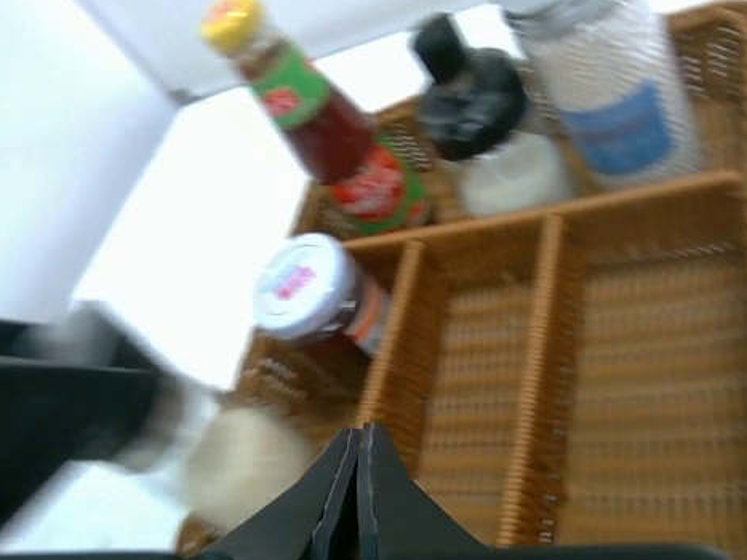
* **true width of the dark round cap @ (439,47):** 0.8 inches
* **the dark round cap @ (439,47) ↔ the round white-lidded jar @ (595,40) distance:** 2.8 inches
